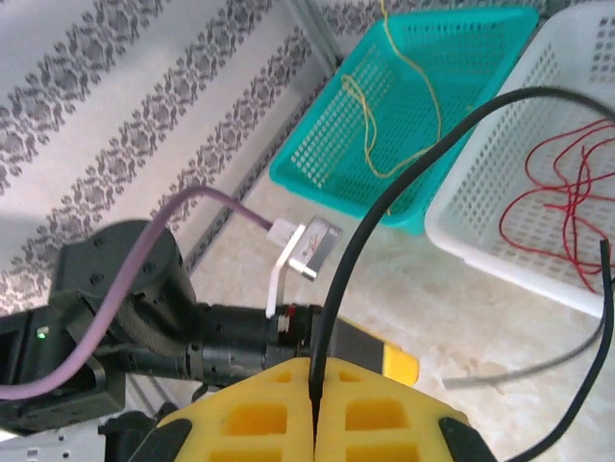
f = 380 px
- the point at [31, 134] observed depth (inches): 21.3
- the point at [356, 274] camera range (inches): 21.2
- the point at [86, 426] camera range (inches): 15.8
